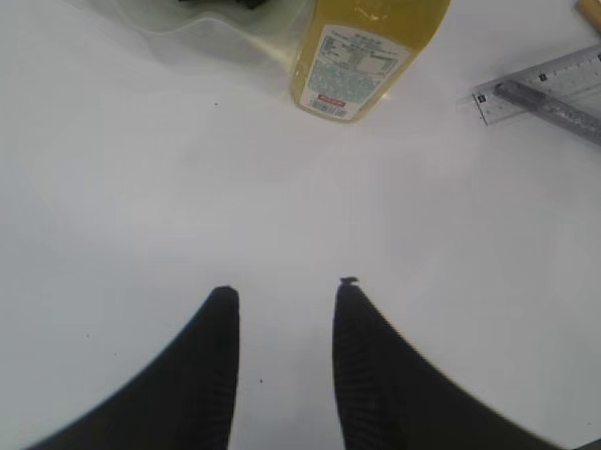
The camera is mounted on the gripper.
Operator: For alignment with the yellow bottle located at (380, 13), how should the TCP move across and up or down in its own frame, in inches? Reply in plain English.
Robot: To center the yellow bottle located at (380, 13) on the tool axis, the gripper moves 1.6 inches to the right and 2.7 inches up.
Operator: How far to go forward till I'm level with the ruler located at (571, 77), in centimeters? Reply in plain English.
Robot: For the fingertips to be even with the ruler located at (571, 77), the arm must advance 27.9 centimeters.
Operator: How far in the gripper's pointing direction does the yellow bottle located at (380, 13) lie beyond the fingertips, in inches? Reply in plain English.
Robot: In the pointing direction, the distance still to close between the jaws and the yellow bottle located at (380, 13) is 5.2 inches.
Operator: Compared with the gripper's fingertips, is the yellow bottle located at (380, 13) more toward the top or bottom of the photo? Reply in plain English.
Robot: The yellow bottle located at (380, 13) is closer to the top edge than the gripper's fingertips.
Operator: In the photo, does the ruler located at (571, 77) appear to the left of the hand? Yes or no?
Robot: No
